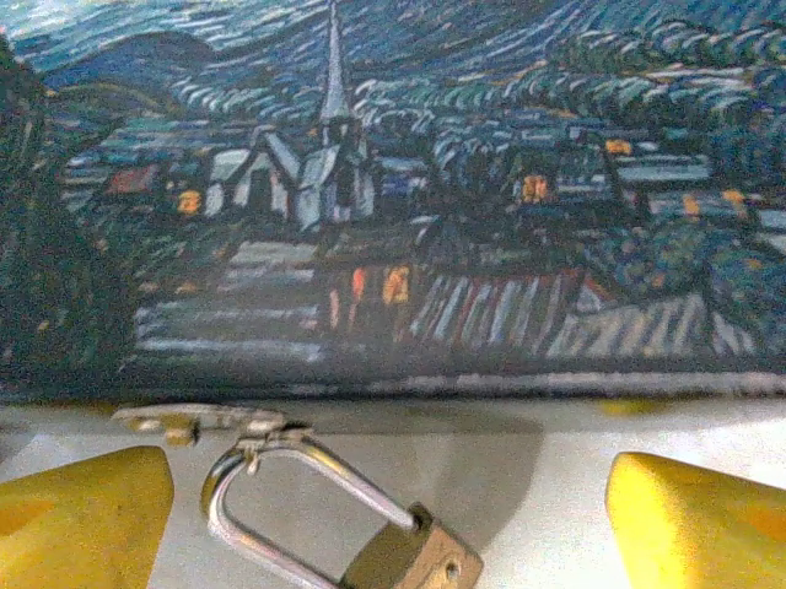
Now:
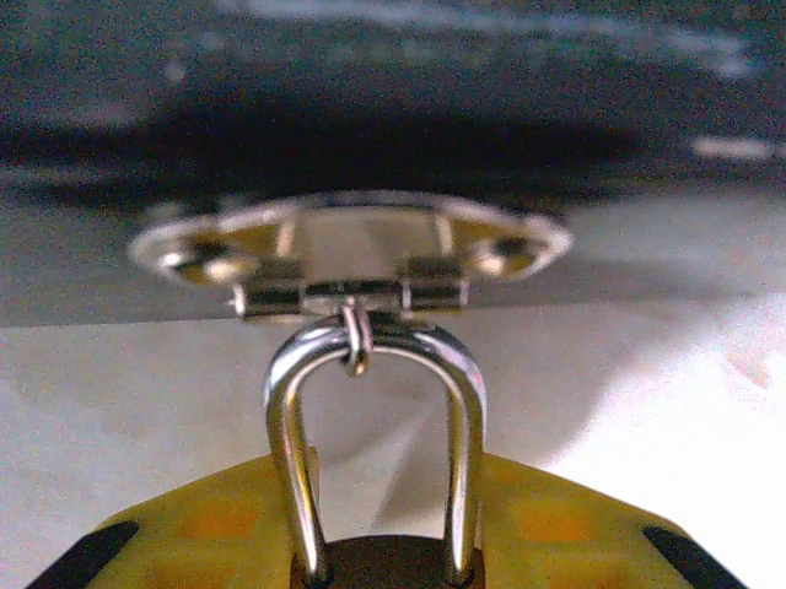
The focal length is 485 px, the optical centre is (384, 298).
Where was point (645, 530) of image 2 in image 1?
on the gripper
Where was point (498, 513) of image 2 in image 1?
on the gripper
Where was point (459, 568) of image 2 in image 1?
on the gripper
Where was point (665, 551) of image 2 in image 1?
on the gripper
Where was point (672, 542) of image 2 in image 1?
on the gripper
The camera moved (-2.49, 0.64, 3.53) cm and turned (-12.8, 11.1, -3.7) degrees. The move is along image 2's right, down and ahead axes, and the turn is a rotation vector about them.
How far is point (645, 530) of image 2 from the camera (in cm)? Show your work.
In image 1: it moves with the camera, so can't triangulate
Estimated depth ~ 6.3 cm
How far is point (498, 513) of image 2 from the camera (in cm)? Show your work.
In image 1: it moves with the camera, so can't triangulate
Estimated depth ~ 6.8 cm
